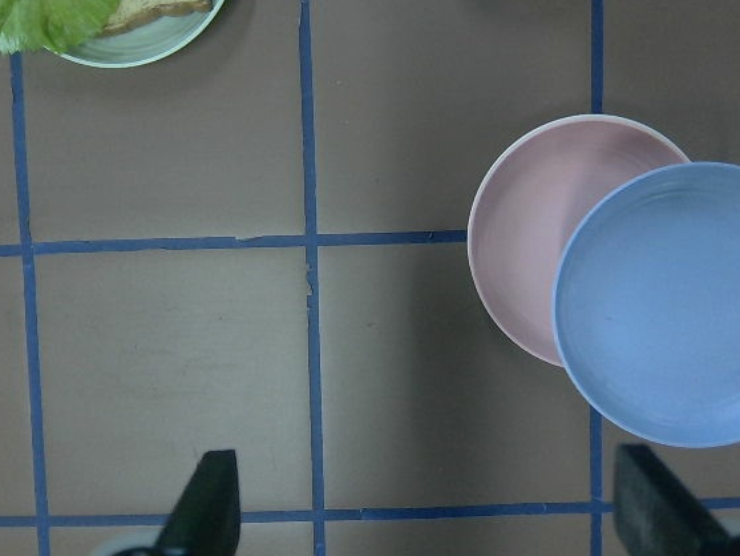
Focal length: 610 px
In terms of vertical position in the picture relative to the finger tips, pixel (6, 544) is further down.
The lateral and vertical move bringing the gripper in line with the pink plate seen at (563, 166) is 15 cm right and 8 cm up.
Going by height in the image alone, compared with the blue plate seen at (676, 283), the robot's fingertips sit lower.
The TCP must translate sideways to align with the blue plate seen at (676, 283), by 22 cm right.
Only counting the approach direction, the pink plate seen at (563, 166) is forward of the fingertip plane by 36 cm.
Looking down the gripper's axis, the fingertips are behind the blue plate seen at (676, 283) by 31 cm.
